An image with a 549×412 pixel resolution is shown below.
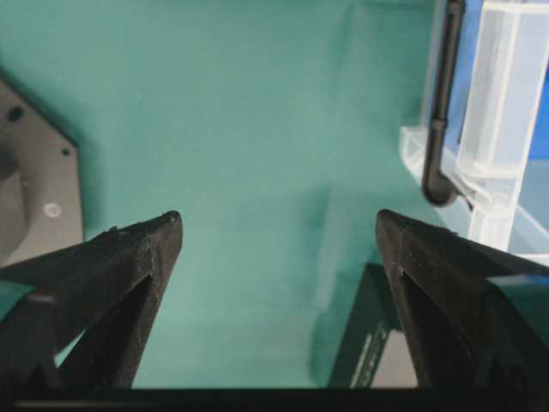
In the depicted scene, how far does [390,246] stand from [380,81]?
0.863 ft

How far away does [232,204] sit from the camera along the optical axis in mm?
409

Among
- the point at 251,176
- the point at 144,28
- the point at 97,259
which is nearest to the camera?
the point at 97,259

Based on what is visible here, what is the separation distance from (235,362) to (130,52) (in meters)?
0.264

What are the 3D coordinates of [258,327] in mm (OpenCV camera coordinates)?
(-5, 103, 451)

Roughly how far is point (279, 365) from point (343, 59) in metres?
0.258

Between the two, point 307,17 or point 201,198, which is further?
point 201,198

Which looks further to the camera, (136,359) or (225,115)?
(225,115)

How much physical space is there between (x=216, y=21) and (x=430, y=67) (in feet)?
0.488

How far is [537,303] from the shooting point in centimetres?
9.2

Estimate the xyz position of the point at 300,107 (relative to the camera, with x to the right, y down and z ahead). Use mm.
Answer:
(25, -66, 383)

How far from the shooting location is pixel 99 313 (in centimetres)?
10.9

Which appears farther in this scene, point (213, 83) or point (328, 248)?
point (328, 248)

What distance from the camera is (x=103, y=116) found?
0.379 meters

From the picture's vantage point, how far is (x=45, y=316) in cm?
9.2

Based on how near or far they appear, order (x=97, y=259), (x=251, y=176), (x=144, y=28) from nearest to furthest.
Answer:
(x=97, y=259)
(x=144, y=28)
(x=251, y=176)

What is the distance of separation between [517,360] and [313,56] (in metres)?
0.307

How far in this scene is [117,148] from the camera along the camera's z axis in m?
0.388

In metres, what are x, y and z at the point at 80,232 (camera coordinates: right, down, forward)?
(-0.136, 0.022, 0.403)

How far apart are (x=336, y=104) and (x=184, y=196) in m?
0.129

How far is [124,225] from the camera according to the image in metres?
0.411

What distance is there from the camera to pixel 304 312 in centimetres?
44.8

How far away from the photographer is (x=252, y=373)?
46.9 cm
